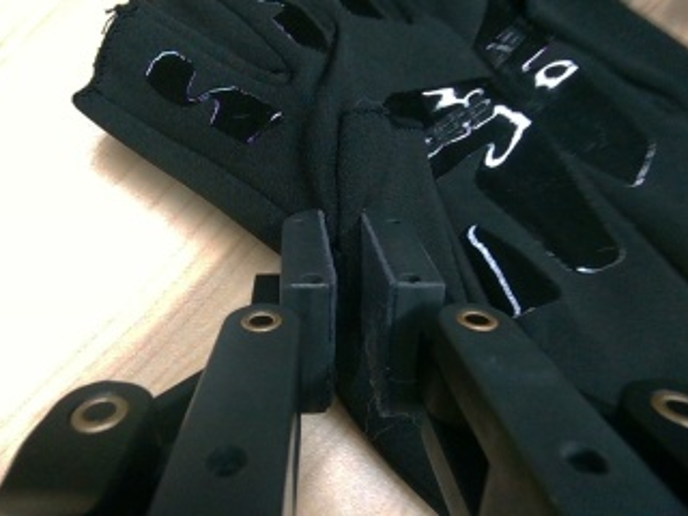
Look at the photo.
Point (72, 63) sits 11.9 cm from the camera.
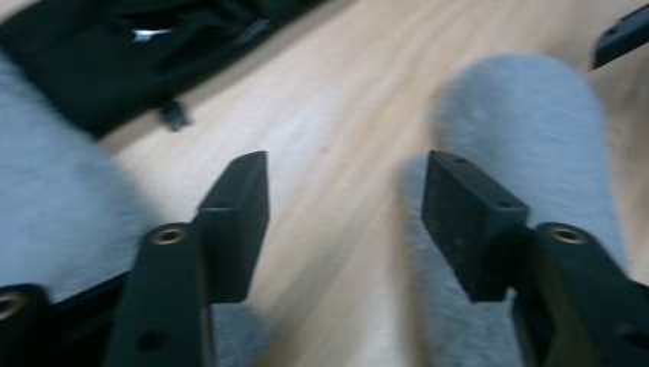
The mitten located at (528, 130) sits 15.0 cm from the camera.
